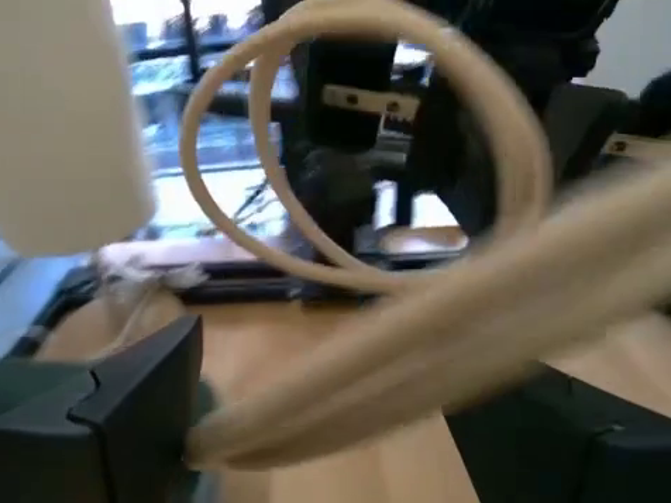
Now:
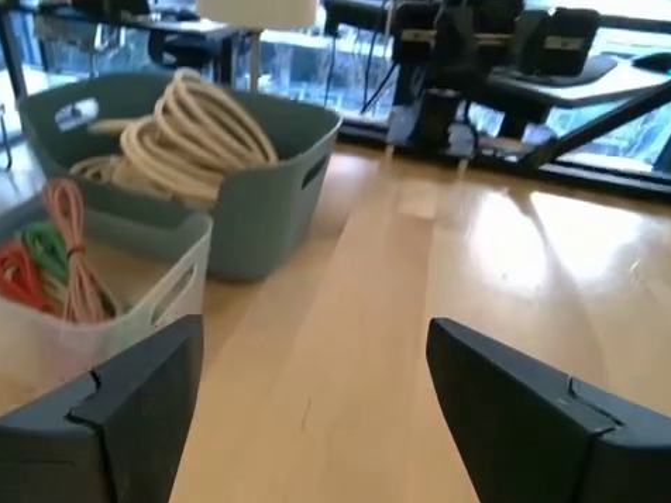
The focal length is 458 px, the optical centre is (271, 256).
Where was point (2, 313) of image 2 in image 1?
out of view
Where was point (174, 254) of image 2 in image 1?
out of view
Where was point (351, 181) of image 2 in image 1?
[261, 375]
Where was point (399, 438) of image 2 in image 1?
out of view
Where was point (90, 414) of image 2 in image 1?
on the gripper
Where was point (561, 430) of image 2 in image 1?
on the gripper
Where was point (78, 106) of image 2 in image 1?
out of view
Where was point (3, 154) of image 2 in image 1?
out of view
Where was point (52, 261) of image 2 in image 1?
out of view
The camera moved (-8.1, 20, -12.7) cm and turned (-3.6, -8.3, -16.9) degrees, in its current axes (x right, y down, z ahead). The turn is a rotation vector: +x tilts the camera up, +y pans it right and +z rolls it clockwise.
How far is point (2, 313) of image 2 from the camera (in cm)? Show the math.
Same point in image 1: out of view, so can't triangulate
Depth by eye ≈ 25.9 cm
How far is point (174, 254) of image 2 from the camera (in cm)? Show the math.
Same point in image 1: out of view, so can't triangulate
Depth by eye ≈ 39.1 cm
